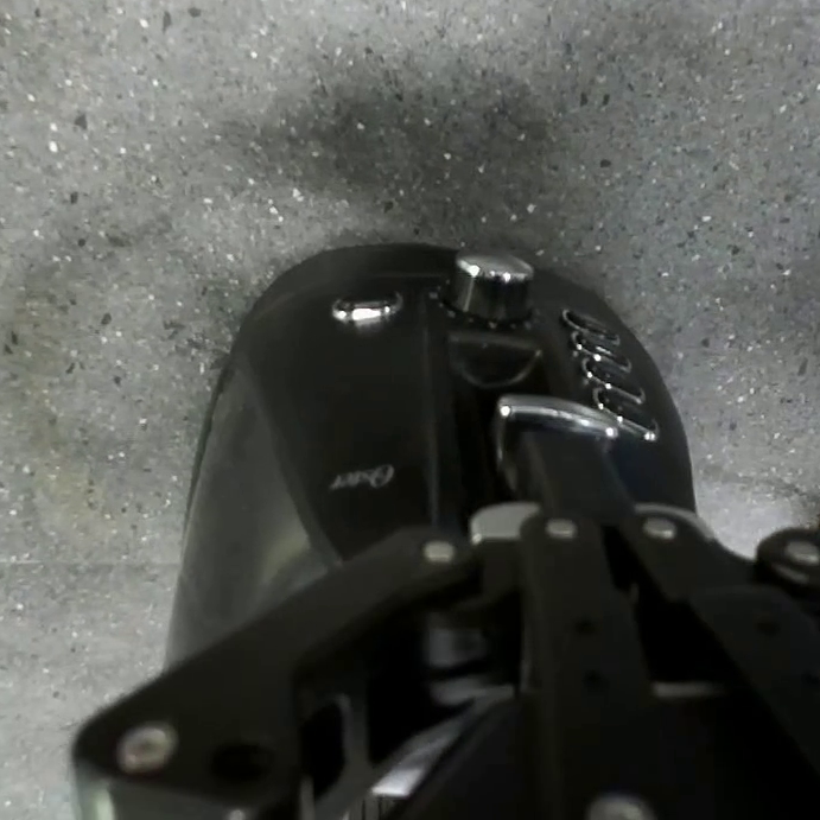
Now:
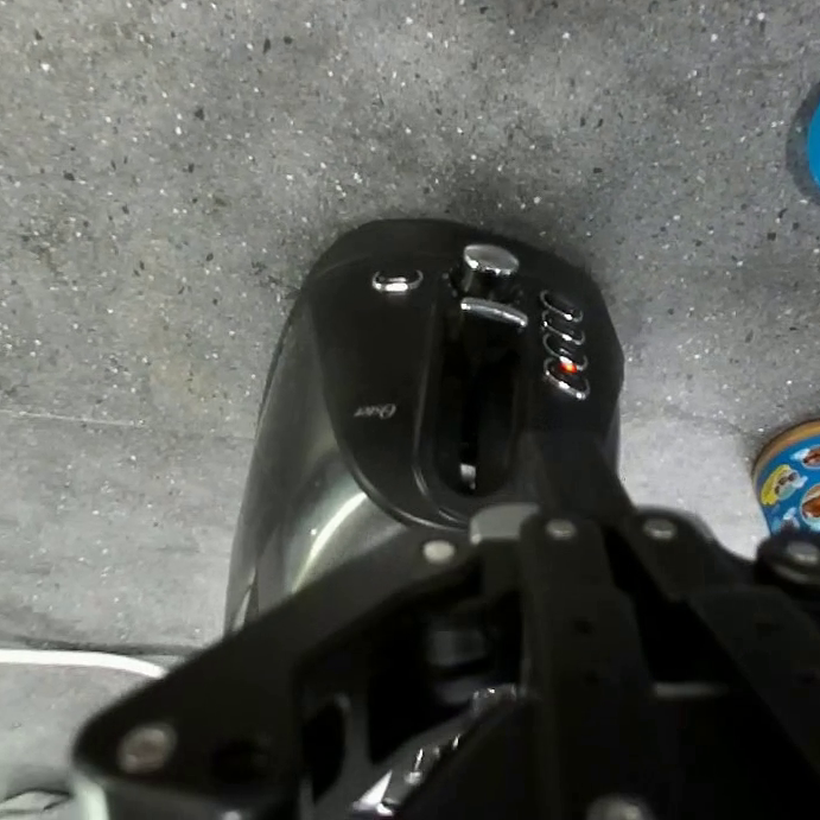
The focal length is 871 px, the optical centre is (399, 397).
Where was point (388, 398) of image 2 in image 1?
[380, 458]
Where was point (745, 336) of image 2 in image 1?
[798, 367]
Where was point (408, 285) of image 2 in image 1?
[384, 310]
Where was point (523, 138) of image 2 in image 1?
[510, 126]
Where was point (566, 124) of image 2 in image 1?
[563, 103]
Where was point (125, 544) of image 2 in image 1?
[17, 726]
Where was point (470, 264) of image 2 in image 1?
[468, 270]
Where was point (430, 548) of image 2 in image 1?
on the gripper
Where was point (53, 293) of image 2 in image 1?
out of view
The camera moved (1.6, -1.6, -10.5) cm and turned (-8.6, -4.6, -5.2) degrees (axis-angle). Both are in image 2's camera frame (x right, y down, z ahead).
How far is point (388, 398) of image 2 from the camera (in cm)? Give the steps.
Same point in image 1: (380, 458)
Lens distortion: small
Without the rotation = (380, 458) rotated by (8.6, 4.6, 5.2) degrees = (451, 328)
Shift in y = 328 - 398 = -70 px
Pixels from centre = 328 - 397 = -69 px
Depth = (focal length × move down - pixels from centre × move ahead) / shift = (871 × (-1.6) - (-69) × (-10.5)) / (-70) = (-1393.6 - 724.5) / (-70) = -2118.1 / (-70) = 30.3 cm
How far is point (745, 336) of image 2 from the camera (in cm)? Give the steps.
Same point in image 1: (798, 367)
Lens distortion: small
Without the rotation = (798, 367) rotated by (8.6, 4.6, 5.2) degrees = (900, 272)
Shift in x = 900 - 745 = 155 px
Pixels from centre = 900 - 399 = 501 px
Depth = (focal length × move right - pixels from centre × move ahead) / shift = (871 × 1.6 - 501 × (-10.5)) / 155 = (1393.6 - (-5260.5)) / 155 = 6654.1 / 155 = 42.9 cm
